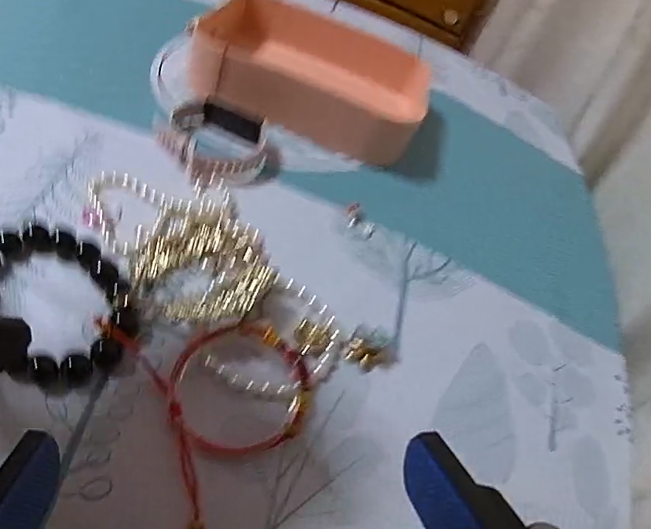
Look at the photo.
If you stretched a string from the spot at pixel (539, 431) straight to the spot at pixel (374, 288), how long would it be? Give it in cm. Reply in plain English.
Taking depth into account, the spot at pixel (539, 431) and the spot at pixel (374, 288) are 13.5 centimetres apart.

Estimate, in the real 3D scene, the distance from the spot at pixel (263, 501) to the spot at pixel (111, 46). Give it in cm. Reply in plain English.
The distance of the spot at pixel (263, 501) from the spot at pixel (111, 46) is about 35.6 centimetres.

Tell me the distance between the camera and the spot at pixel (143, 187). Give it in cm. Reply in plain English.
The distance between the lens and the spot at pixel (143, 187) is 25.6 centimetres.

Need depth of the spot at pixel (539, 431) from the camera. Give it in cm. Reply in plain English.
The spot at pixel (539, 431) sits 25.4 centimetres from the camera.

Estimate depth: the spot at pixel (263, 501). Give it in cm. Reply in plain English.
The camera is separated from the spot at pixel (263, 501) by 18.1 centimetres.

